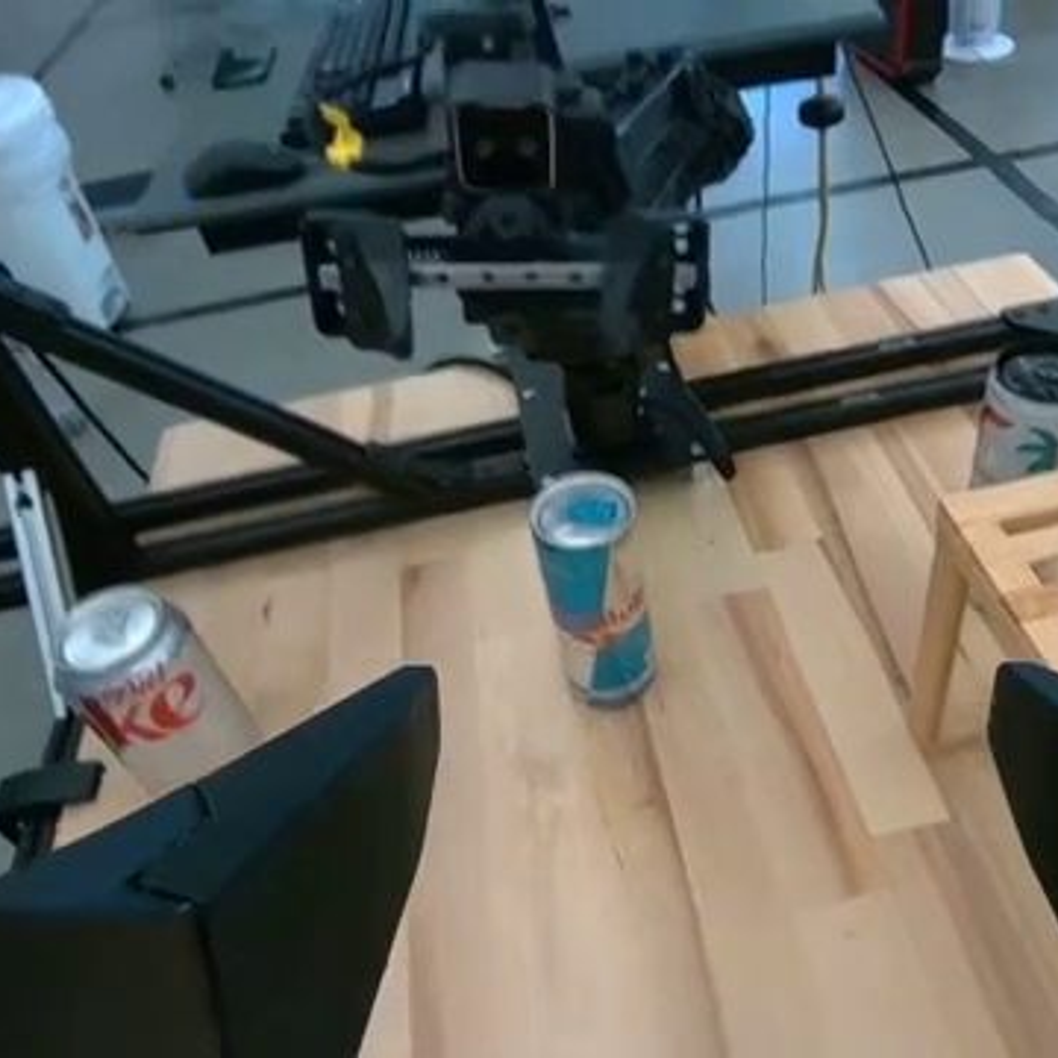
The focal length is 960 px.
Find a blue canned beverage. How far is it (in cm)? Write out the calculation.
Location: (589, 501)
Endpoints: (548, 596), (641, 584)
Size in the image = √((641 − 548)² + (596 − 584)²) = 94 px
True size ≈ 4.7 cm
Distance from the camera = focal length × true size / size in the image = 960 × 4.7 / 94 = 48.0 cm
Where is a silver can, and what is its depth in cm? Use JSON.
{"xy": [145, 686], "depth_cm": 45.7}
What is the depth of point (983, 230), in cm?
258.9
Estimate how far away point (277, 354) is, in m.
2.50
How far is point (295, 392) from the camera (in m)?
2.35
